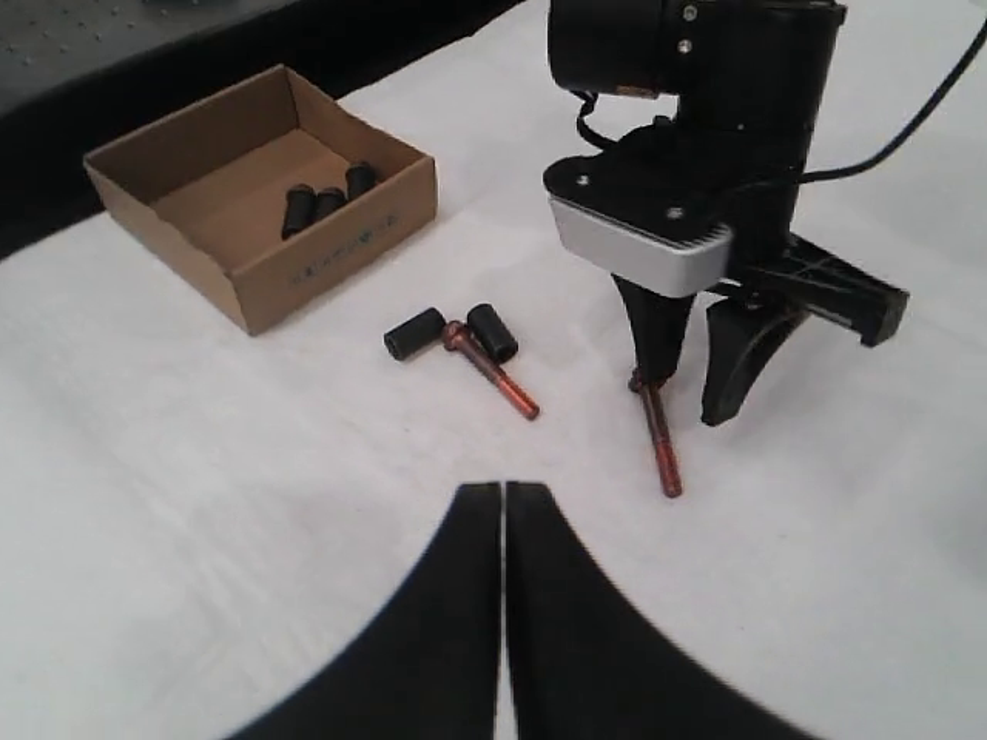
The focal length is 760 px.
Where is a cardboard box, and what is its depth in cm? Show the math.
Position in the image: (332, 255)
Edges: (158, 256), (363, 120)
Size in pixels = √((363 − 158)² + (256 − 120)²) = 246 px
Physical size ≈ 15.2 cm
Depth = focal length × physical size ÷ size in pixels = 760 × 15.2 ÷ 246 = 47.0 cm
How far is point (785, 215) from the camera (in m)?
0.287
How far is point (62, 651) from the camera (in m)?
0.341
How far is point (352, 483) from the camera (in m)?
0.384
